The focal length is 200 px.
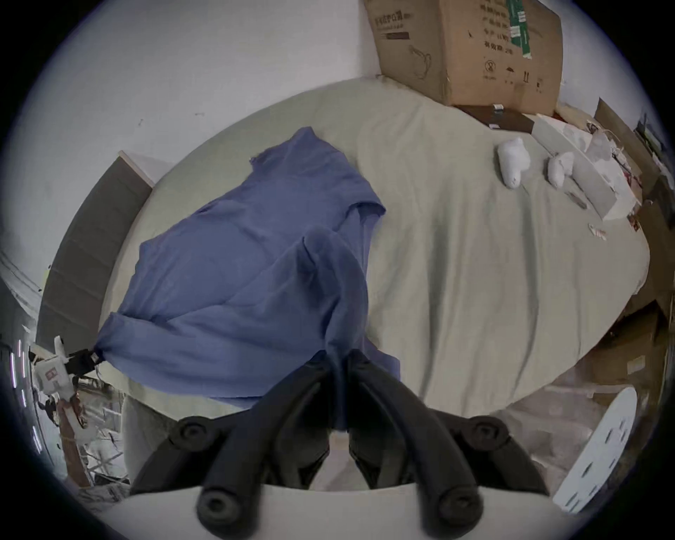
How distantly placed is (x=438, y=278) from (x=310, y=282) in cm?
12.9

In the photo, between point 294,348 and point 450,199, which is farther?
point 450,199

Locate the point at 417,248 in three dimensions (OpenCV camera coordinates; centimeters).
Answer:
(8.7, -2.4, 20.7)

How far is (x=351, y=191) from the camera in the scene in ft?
0.82

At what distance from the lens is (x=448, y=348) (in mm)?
155

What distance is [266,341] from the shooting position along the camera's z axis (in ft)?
0.60

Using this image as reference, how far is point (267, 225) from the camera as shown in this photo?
0.26 m

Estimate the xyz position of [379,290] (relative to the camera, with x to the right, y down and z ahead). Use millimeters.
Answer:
(42, 21, 198)

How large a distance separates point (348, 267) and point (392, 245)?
2.67 inches

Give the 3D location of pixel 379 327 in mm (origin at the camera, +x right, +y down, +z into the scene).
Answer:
(40, 54, 182)

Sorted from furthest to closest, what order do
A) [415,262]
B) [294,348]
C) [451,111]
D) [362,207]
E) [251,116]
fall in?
1. [251,116]
2. [451,111]
3. [362,207]
4. [415,262]
5. [294,348]

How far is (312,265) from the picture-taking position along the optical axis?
196 mm

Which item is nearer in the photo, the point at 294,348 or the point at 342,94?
the point at 294,348

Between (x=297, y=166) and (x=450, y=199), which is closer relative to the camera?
(x=450, y=199)

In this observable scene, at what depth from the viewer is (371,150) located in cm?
30.6

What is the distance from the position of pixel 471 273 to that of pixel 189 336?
34.2cm

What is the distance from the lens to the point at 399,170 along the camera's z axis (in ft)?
0.88

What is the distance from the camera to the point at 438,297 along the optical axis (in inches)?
7.01

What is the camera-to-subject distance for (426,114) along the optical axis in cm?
34.1

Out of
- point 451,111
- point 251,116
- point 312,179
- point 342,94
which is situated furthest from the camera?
point 251,116

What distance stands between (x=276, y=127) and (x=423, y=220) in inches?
21.57

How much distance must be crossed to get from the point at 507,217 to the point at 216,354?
1.299 ft

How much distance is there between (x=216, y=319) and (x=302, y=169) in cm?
26.1
